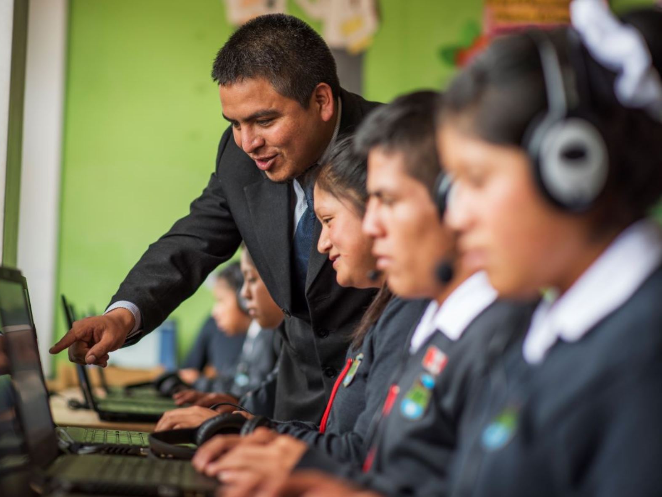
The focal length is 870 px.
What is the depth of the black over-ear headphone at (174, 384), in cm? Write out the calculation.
Edge pixels: (154, 383), (191, 386)
Physical size across the view ≈ 13.5 cm
Size in pixels = sqrt((191 - 154)^2 + (386 - 383)^2) = 37 px
Depth = focal length * physical size / size in pixels = 870 * 13.5 / 37 = 317.4 cm
